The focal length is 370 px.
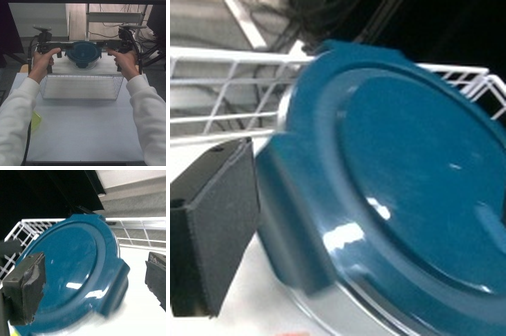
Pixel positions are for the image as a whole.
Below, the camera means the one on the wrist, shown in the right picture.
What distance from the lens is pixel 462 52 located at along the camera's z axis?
135.2cm

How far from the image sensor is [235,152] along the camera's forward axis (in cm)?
9.8

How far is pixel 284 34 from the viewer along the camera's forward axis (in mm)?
1824

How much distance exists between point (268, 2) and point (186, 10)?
0.486 meters

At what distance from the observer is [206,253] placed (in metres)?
0.079

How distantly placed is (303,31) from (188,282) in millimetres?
1986

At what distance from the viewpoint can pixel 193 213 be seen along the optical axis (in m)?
0.073

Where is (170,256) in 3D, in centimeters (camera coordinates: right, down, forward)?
(-3.3, 1.8, 7.6)

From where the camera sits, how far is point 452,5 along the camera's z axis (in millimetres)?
1330

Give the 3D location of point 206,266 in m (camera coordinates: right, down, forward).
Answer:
(-0.027, 0.021, 0.079)

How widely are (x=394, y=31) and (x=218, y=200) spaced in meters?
1.510

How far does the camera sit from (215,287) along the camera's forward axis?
8.3 centimetres

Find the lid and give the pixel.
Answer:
[406,189]

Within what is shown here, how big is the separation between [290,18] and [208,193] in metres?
2.029

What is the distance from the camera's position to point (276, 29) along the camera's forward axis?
1.816 m
